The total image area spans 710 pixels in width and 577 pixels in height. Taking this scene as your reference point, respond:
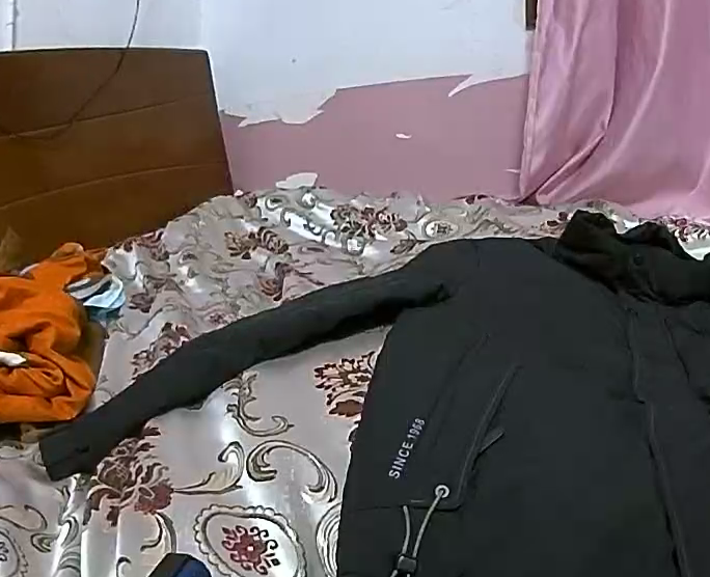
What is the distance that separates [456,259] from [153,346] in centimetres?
40.4

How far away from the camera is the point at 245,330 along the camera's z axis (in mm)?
615

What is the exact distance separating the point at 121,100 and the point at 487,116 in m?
0.875

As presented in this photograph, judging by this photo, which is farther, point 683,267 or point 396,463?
point 683,267

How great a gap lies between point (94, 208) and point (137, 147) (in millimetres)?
208

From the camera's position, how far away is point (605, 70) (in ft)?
4.385

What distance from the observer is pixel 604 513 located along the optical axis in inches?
13.36

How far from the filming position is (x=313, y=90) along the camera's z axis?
5.582 feet

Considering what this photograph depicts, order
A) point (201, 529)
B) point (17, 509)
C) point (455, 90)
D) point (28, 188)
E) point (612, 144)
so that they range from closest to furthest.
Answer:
1. point (201, 529)
2. point (17, 509)
3. point (28, 188)
4. point (612, 144)
5. point (455, 90)

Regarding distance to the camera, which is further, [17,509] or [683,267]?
[683,267]

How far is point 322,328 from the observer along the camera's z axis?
0.611 meters

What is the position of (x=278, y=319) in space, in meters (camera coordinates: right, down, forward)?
(-0.074, 0.029, 0.621)

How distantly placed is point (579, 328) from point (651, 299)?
0.653 feet

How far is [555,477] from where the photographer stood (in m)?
0.365

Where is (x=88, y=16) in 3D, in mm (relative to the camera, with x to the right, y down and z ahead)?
(-639, -641, 1308)

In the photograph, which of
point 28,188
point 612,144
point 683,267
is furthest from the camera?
point 612,144

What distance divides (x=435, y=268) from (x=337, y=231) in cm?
66.0

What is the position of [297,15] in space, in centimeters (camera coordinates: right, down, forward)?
(-18.3, -75.3, 165.6)

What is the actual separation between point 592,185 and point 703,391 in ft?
3.307

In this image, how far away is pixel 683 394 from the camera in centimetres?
49.5

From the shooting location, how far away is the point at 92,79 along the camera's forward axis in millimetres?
1267

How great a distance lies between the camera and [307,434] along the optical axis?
46.0cm

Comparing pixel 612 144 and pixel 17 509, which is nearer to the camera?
pixel 17 509
